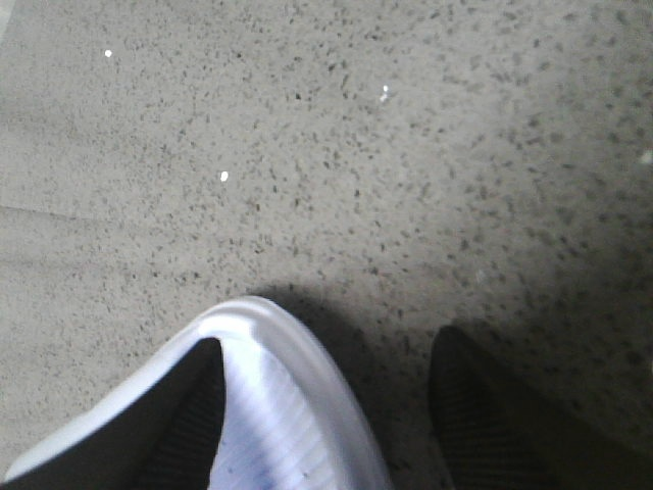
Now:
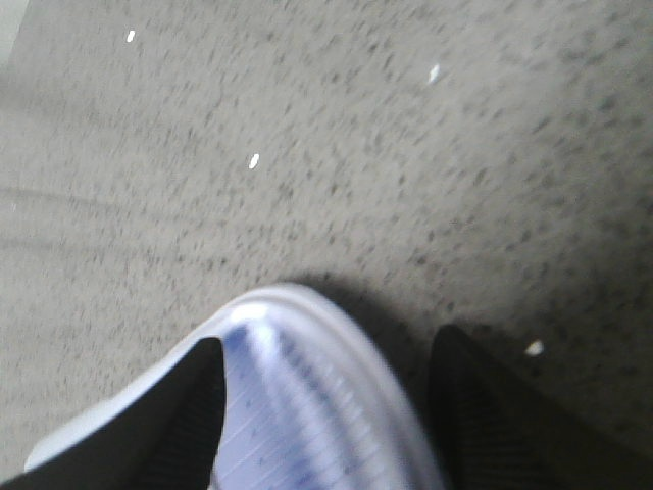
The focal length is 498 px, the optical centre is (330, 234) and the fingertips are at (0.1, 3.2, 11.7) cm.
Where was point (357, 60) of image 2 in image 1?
[318, 79]
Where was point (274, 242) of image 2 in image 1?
[243, 255]
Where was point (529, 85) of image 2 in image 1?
[466, 105]
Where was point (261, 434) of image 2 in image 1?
[230, 443]
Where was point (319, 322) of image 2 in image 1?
[281, 332]
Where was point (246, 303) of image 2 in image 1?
[217, 315]
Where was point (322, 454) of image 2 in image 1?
[283, 461]
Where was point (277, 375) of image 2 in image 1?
[244, 384]
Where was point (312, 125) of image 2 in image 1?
[277, 141]
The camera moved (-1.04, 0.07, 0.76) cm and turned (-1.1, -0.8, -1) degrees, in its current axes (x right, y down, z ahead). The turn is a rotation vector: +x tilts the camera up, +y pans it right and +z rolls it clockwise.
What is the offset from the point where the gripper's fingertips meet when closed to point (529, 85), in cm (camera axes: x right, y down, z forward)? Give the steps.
Same point in image 1: (466, 105)
Lens distortion: small
Without the rotation = (466, 105) rotated by (1.1, 0.8, 1) degrees = (477, 97)
Disparity in x = 477 - 529 = -52 px
Pixels from centre = 477 - 330 = 147 px
Depth = (focal length · move right - pixels from centre · move ahead) / disparity = (498 · (-1.04) - 147 · 0.76) / (-52) = (-517.92 - 111.72) / (-52) = -629.64 / (-52) = 12.1 cm
Right of the camera = (x - centre x) · depth / focal length = (529 - 330) · 12.1 / 498 = 4.8 cm
Down from the camera = (y - centre y) · depth / focal length = (85 - 234) · 12.1 / 498 = -3.6 cm
Offset = (right, down, depth) - fingertips = (4.8, -3.6, 12.1) - (0.1, 3.2, 11.7) = (4.7, -6.8, 0.4) cm
Is that point where the fingertips would close? no
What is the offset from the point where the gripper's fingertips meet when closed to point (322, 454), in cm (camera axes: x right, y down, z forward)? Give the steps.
Same point in image 1: (283, 461)
Lens distortion: small
Without the rotation = (283, 461) rotated by (1.1, 0.8, 1) degrees = (287, 448)
Disparity in x = 287 - 322 = -35 px
Pixels from centre = 287 - 330 = -43 px
Depth = (focal length · move right - pixels from centre · move ahead) / disparity = (498 · (-1.04) - (-43) · 0.76) / (-35) = (-517.92 - (-32.68)) / (-35) = -485.24 / (-35) = 13.9 cm
Right of the camera = (x - centre x) · depth / focal length = (322 - 330) · 13.9 / 498 = -0.2 cm
Down from the camera = (y - centre y) · depth / focal length = (454 - 234) · 13.9 / 498 = 6.1 cm
Offset = (right, down, depth) - fingertips = (-0.2, 6.1, 13.9) - (0.1, 3.2, 11.7) = (-0.3, 2.9, 2.2) cm
Is that point where the fingertips would close? no
